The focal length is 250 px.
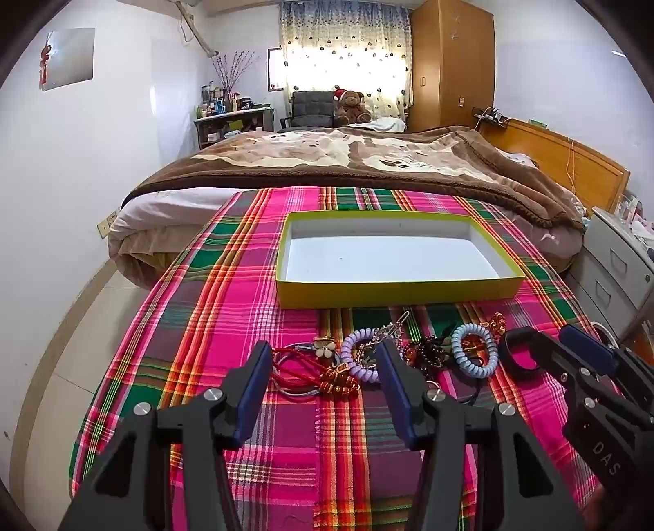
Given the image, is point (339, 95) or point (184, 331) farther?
point (339, 95)

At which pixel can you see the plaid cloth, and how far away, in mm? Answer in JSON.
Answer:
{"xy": [196, 293], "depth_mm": 250}

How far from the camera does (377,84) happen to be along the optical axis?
6.549ft

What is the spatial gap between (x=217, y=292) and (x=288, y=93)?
271.4 centimetres

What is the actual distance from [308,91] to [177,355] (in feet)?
8.943

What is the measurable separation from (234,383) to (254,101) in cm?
292.2

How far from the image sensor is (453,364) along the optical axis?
0.606 feet

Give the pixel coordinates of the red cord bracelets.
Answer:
(311, 368)

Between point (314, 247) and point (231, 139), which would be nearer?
point (314, 247)

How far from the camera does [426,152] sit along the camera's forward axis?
3.960ft

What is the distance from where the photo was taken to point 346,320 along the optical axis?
227 millimetres

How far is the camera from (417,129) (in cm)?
201.2

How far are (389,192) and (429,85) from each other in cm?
206.6

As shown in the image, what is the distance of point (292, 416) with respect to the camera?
0.157m

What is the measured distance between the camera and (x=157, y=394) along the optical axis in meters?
0.157

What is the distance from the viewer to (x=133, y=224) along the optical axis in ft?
1.829

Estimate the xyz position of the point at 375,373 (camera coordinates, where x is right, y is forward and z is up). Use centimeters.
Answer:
(3.8, 17.4, -6.8)

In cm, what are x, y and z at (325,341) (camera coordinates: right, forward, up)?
(0.2, 19.1, -4.7)

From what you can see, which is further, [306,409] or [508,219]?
[508,219]
